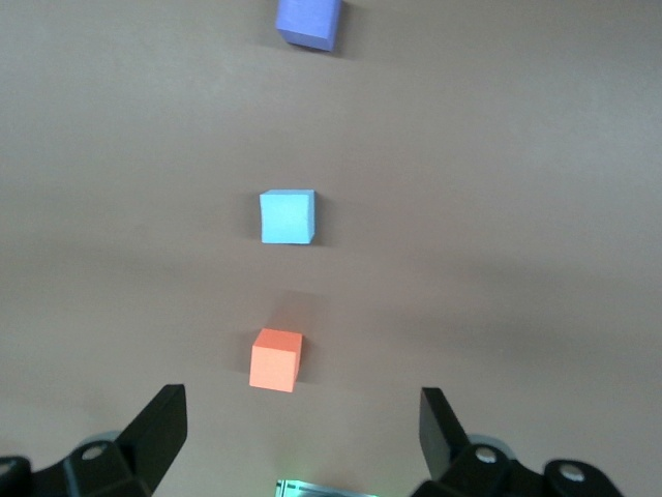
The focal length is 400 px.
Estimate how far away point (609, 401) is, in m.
0.592
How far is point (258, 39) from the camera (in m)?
0.501
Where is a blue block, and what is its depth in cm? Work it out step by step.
Position in the image: (306, 23)
Endpoints: (278, 15), (337, 26)
Size in pixels = √((337 − 278)² + (26 − 15)²) = 60 px
Real size ≈ 6.7 cm
Depth = focal length × real size ÷ size in pixels = 400 × 6.7 ÷ 60 = 44.7 cm
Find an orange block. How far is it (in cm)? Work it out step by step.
Position in the image: (276, 349)
Endpoints: (271, 388), (279, 331)
Size in pixels = √((279 − 271)² + (388 − 331)²) = 58 px
Real size ≈ 8.1 cm
Depth = focal length × real size ÷ size in pixels = 400 × 8.1 ÷ 58 = 55.9 cm
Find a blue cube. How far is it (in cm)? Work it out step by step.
Position in the image: (288, 209)
Endpoints: (287, 189), (287, 243)
Size in pixels = 243 − 189 = 54 px
Real size ≈ 6.6 cm
Depth = focal length × real size ÷ size in pixels = 400 × 6.6 ÷ 54 = 48.9 cm
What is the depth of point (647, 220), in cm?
52.5
